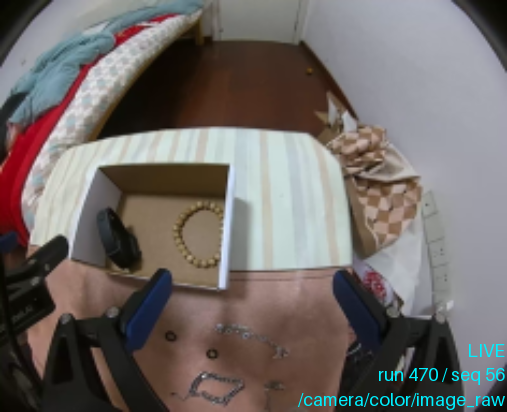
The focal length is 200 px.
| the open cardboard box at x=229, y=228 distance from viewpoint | 165 mm |
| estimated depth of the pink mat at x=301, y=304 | 209 mm |
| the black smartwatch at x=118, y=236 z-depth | 182 mm |
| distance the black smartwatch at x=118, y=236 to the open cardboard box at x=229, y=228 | 134 mm |
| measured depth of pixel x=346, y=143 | 541 mm |
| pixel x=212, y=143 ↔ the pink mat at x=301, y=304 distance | 260 mm |
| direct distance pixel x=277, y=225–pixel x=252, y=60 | 1600 mm |
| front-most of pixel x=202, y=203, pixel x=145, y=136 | pixel x=202, y=203 |
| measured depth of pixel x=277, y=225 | 244 mm |
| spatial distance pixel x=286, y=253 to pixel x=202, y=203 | 121 mm |
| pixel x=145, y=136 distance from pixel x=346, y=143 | 556 mm |
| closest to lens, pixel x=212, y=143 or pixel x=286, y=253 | pixel x=286, y=253 |
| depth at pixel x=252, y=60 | 1222 mm |
